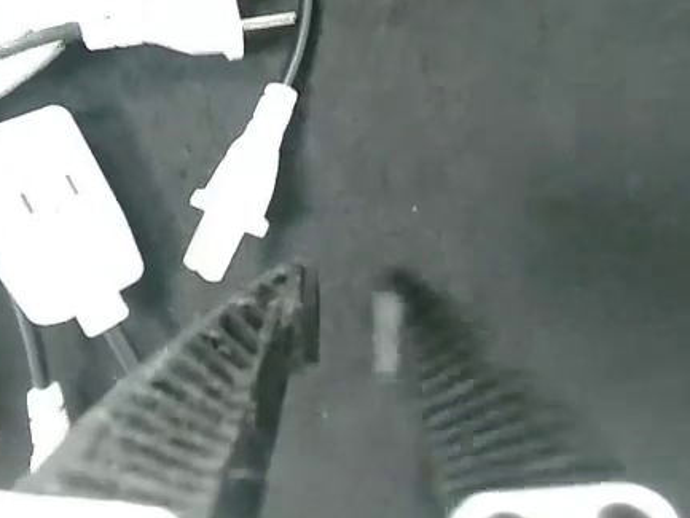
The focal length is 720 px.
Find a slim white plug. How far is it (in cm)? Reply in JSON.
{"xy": [235, 200], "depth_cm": 18.1}
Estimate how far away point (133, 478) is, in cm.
8.3
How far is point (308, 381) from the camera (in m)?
0.199
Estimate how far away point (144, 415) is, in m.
0.093
